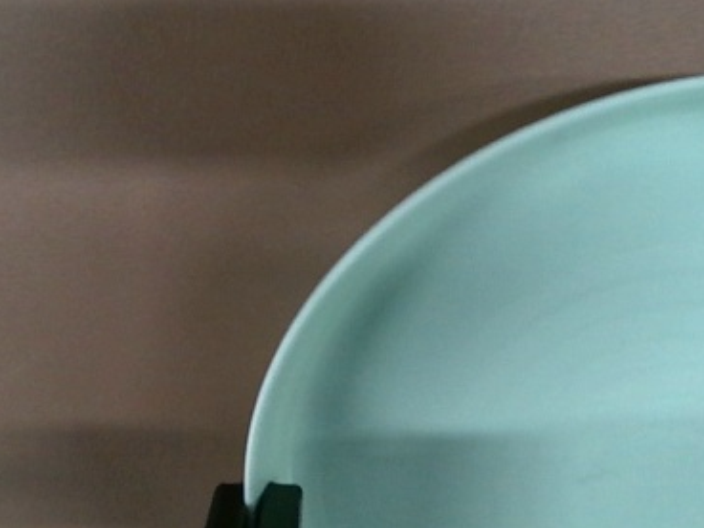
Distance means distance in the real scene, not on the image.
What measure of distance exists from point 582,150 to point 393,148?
34 millimetres

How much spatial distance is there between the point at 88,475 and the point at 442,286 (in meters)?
0.092

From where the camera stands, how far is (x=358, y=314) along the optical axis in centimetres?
14.5

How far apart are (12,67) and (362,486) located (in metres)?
0.110

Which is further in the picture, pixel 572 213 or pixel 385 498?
pixel 385 498

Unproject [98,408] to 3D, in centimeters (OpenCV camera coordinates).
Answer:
(-5.6, 3.2, 15.9)

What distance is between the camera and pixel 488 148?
5.15 inches

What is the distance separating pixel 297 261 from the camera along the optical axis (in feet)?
0.487

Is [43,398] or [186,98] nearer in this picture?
[186,98]

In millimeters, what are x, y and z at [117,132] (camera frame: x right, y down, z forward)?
(-44, -25, 137)

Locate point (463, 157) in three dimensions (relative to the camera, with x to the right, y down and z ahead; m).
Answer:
(0.021, -0.020, 0.142)

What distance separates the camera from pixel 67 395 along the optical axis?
15.8 centimetres

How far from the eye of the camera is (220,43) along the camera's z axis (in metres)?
0.132

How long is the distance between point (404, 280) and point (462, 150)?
0.088ft

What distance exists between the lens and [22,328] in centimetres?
15.1

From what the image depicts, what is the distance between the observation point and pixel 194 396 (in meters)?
0.159

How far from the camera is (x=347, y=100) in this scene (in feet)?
0.449

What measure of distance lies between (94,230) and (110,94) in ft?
0.090

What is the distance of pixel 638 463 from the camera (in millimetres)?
162

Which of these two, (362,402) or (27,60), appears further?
(362,402)

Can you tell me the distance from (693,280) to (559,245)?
0.027 metres
